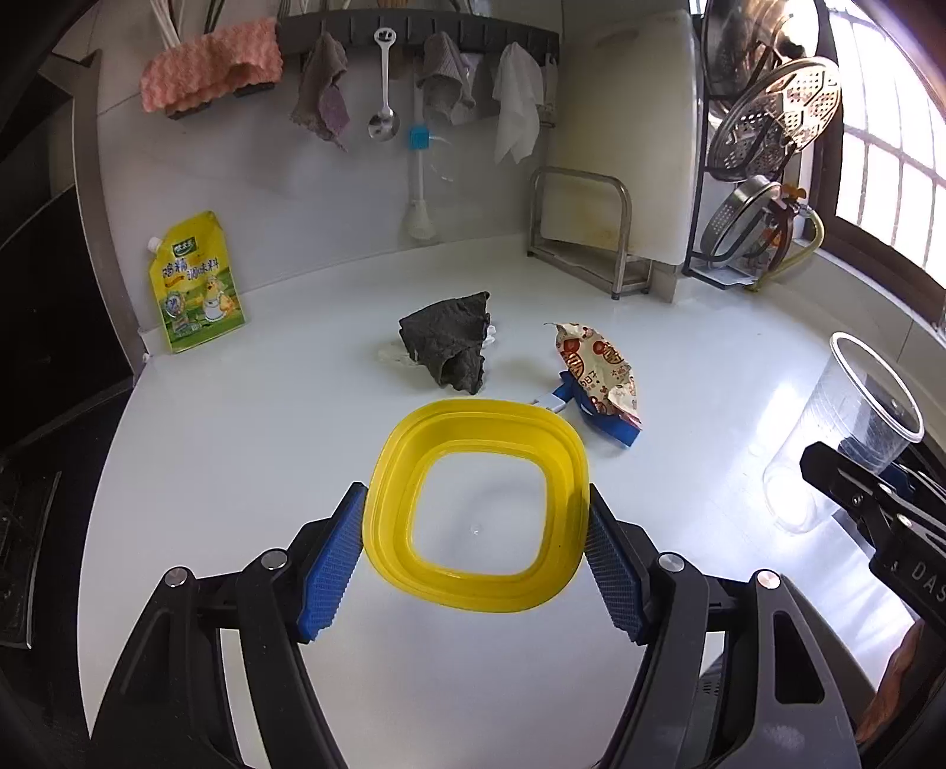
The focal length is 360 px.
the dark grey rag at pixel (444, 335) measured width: 7.8 centimeters
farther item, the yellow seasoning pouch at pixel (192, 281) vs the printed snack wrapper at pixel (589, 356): the yellow seasoning pouch
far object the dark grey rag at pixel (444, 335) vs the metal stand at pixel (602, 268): the metal stand
